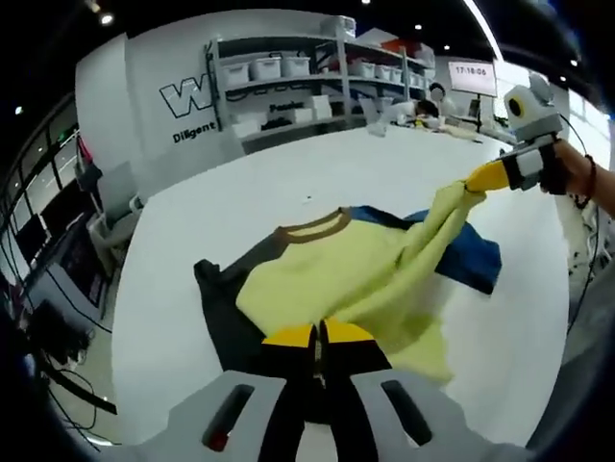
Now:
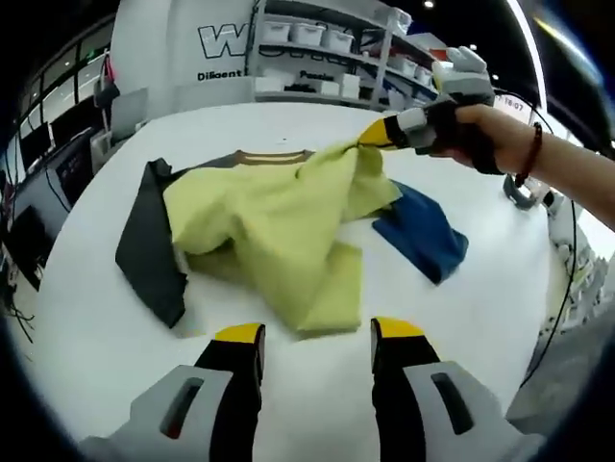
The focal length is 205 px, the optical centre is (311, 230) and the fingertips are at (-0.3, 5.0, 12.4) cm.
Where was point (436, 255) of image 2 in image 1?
[485, 270]
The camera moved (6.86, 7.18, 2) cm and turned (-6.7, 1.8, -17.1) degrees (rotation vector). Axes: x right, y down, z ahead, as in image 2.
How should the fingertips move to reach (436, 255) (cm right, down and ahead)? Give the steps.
In image 1: (485, 270)
Lens distortion: too large to triangulate
Depth ≈ 20.0 cm
Right of the camera ≈ 14.2 cm
Down from the camera ≈ 2.8 cm
From the fingertips = (right, down, depth) − fingertips = (14.2, 2.8, 20.0) − (-0.3, 5.0, 12.4) = (14.5, -2.2, 7.6) cm
Is that point where the fingertips would close? no
